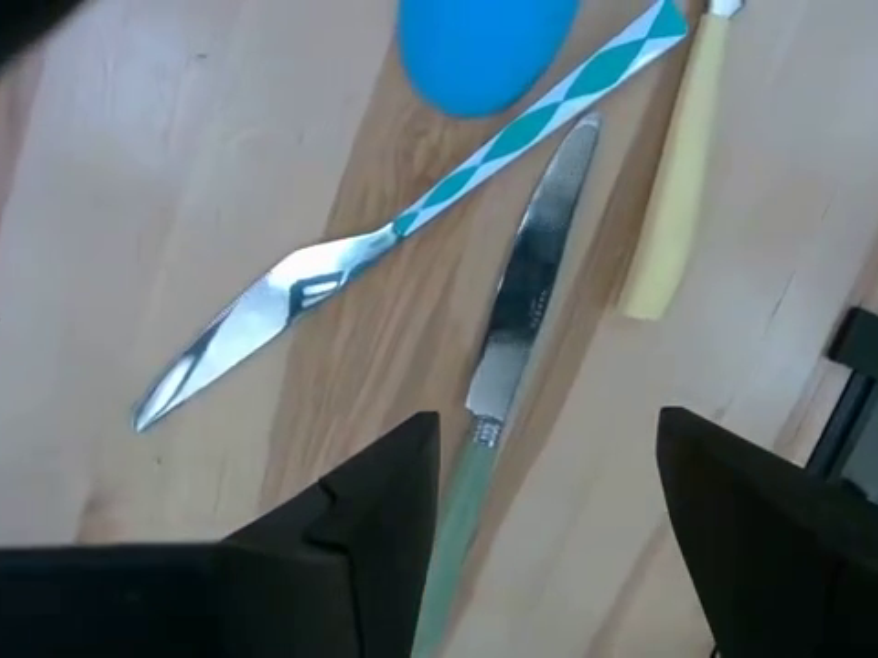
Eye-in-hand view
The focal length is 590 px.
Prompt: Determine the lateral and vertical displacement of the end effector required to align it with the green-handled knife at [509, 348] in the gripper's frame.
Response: Left: 8 mm, then down: 27 mm

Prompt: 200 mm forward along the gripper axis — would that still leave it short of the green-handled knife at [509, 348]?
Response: No

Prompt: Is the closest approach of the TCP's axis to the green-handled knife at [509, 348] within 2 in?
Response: Yes

